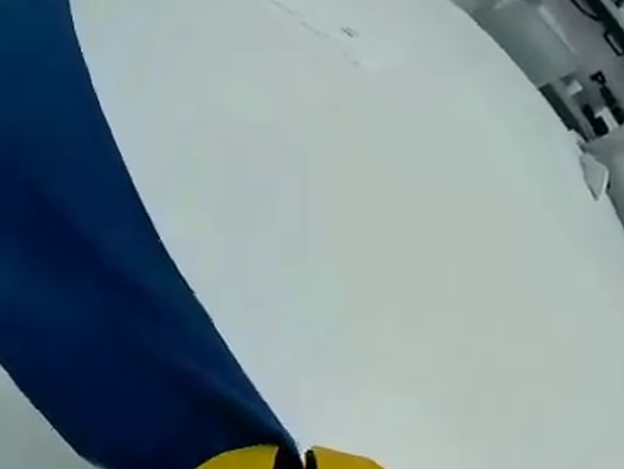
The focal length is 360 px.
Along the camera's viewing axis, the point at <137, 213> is 5.1 inches out.
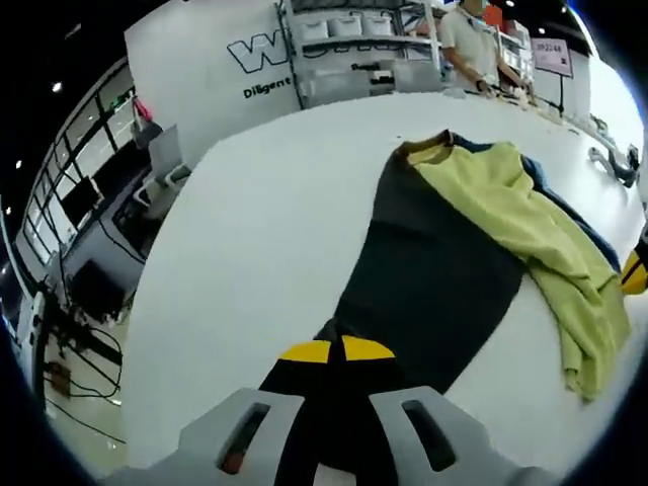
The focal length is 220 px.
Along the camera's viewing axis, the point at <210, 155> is 24.1 inches out.
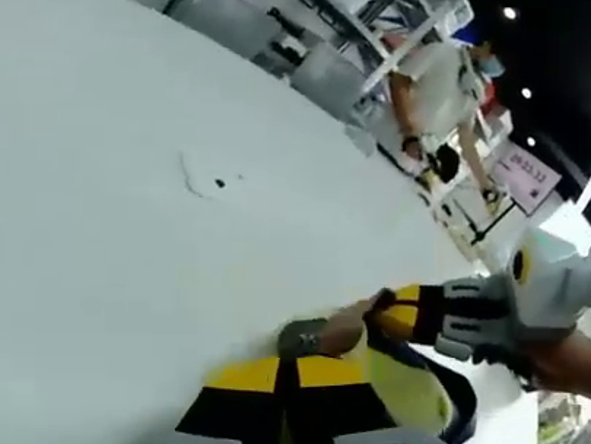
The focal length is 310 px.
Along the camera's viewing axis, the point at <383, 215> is 22.9 inches out.
